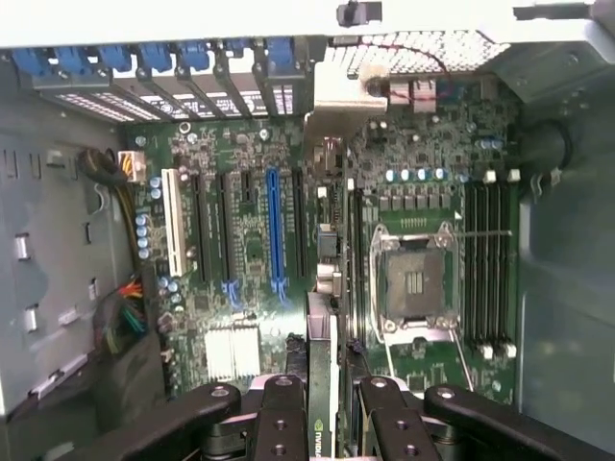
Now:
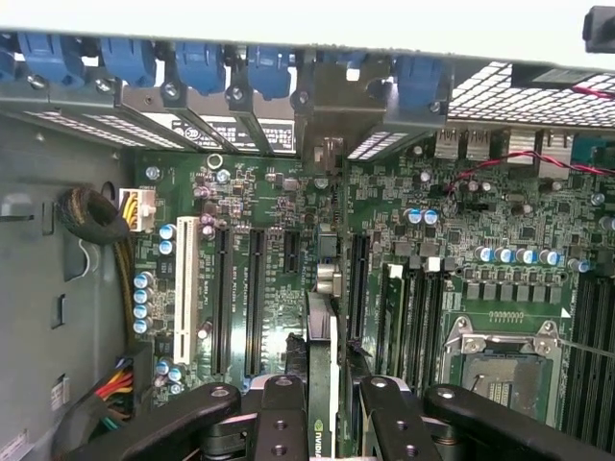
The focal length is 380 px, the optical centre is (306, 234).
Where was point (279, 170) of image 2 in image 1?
[232, 129]
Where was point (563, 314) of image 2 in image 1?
[456, 216]
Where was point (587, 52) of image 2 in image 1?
[340, 26]
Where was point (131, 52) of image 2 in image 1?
[116, 51]
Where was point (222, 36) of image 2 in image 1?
[159, 39]
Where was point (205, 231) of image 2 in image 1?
[182, 178]
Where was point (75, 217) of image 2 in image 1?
[91, 167]
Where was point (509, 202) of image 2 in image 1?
[405, 135]
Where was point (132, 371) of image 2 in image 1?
[141, 282]
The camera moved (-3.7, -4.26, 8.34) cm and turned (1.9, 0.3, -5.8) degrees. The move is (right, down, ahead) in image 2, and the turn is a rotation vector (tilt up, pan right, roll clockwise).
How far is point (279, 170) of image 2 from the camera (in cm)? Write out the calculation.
Match in image 1: (232, 129)
Lens distortion: small
Without the rotation = (232, 129) rotated by (-1.9, -0.3, 5.8) degrees = (241, 135)
Shift in x = 241 - 279 = -38 px
Pixels from centre = 241 - 306 = -65 px
Depth = (focal length * move right - pixels from centre * move ahead) / shift = (380 * (-3.7) - (-65) * 8.34) / (-38) = (-1406 - (-542.1)) / (-38) = -863.9 / (-38) = 22.7 cm
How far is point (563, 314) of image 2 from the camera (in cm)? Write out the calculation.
Match in image 1: (456, 216)
Lens distortion: small
Without the rotation = (456, 216) rotated by (-1.9, -0.3, 5.8) degrees = (454, 244)
Shift in x = 454 - 563 = -109 px
Pixels from centre = 454 - 306 = 148 px
Depth = (focal length * move right - pixels from centre * move ahead) / shift = (380 * (-3.7) - 148 * 8.34) / (-109) = (-1406 - 1234.32) / (-109) = -2640.32 / (-109) = 24.2 cm
